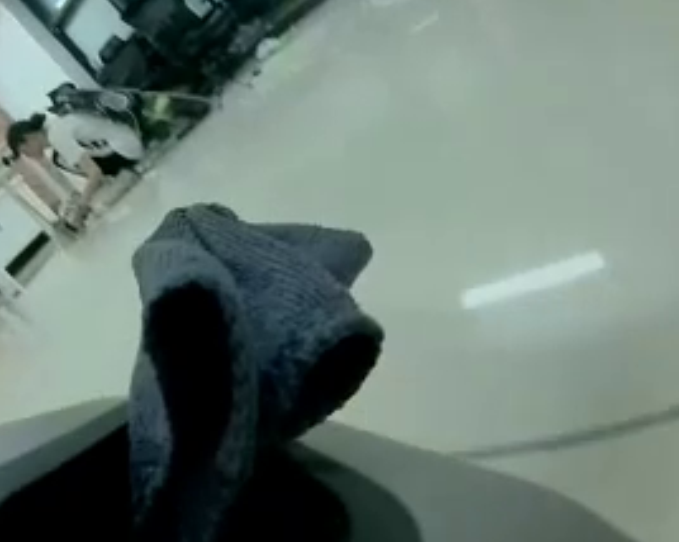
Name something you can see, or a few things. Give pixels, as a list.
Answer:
- cloth (234, 340)

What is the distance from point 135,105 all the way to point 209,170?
117.4cm

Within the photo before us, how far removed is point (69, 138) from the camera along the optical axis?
142.7 centimetres

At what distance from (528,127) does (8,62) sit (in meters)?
5.09

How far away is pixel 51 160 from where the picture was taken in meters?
1.46

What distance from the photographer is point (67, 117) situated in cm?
140.8

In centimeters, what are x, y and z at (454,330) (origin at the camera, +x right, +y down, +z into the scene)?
(6.6, 3.4, 23.4)

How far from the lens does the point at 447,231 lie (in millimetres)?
292

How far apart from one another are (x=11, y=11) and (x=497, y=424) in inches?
195.50

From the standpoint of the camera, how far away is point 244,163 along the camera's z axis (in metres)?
0.73

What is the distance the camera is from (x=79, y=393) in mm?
410

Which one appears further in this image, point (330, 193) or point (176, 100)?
point (176, 100)

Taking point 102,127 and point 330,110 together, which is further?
point 102,127

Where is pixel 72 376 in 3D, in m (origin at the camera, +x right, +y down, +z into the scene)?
(-0.375, 0.172, 0.465)

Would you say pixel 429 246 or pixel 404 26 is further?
pixel 404 26

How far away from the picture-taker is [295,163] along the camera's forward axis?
1.833ft

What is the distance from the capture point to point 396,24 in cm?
78.7

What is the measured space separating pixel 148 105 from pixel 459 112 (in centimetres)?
179.2
